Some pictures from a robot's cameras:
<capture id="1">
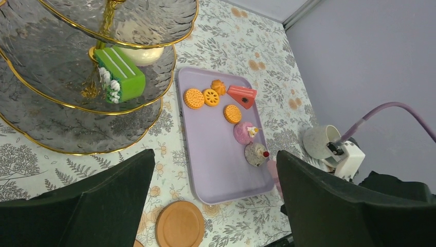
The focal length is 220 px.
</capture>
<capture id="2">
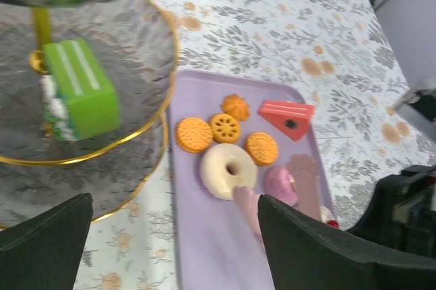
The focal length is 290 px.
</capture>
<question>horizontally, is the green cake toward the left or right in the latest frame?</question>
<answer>Left.</answer>
